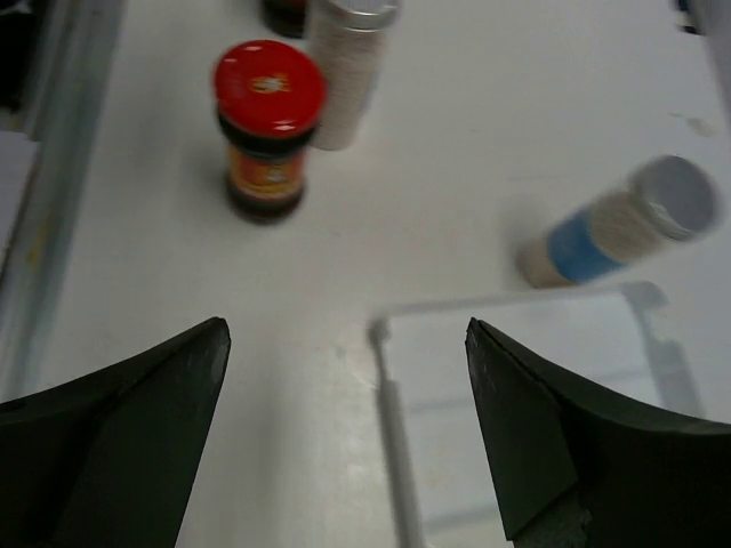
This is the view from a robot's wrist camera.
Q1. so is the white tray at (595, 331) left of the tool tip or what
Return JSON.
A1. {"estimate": false}

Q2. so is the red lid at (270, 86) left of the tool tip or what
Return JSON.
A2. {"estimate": true}

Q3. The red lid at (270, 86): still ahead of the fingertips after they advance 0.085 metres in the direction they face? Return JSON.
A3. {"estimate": true}

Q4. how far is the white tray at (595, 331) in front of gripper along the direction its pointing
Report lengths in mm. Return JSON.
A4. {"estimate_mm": 138}

